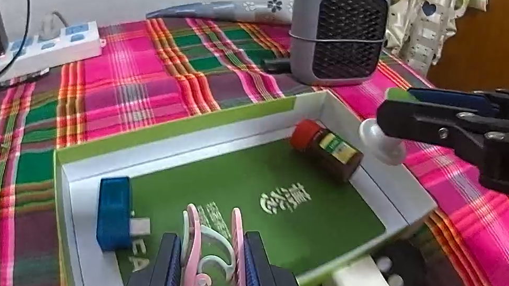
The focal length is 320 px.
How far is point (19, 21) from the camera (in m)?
0.504
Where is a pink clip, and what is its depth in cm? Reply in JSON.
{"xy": [203, 281], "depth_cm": 10.5}
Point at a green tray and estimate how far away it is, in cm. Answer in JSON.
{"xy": [82, 222], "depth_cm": 21.3}
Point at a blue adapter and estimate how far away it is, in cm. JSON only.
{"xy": [114, 214], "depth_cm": 20.1}
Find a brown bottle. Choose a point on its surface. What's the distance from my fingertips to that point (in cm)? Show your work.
Where the fingertips would meet: at (206, 243), depth ≈ 13.1 cm
Brown bottle: at (326, 154), depth ≈ 23.4 cm
Ahead = object depth − fingertip depth = 23.4 − 13.1 = 10.3 cm
Right of the fingertips ≈ 9.1 cm
Down from the fingertips ≈ -3.8 cm
Total distance = √(ahead² + right² + down²) = √(10.3² + 9.1² + (-3.8)²) = 14.3 cm
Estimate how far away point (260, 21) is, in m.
0.476
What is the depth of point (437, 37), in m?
0.763
